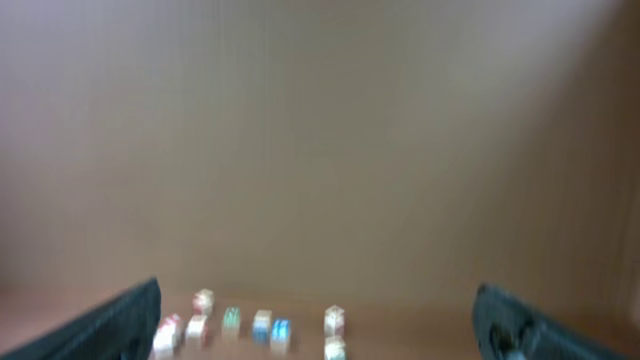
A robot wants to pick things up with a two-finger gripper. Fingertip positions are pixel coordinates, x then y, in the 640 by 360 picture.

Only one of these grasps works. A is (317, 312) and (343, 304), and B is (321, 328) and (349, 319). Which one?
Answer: B

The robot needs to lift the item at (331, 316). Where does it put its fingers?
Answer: [[320, 324], [347, 324]]

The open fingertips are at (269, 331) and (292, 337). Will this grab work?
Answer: Yes

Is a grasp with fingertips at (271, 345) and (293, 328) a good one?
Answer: Yes

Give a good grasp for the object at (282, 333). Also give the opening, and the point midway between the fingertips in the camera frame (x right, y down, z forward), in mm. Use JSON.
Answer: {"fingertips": [[271, 327], [296, 338]], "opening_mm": 61, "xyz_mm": [-64, 295, 618]}

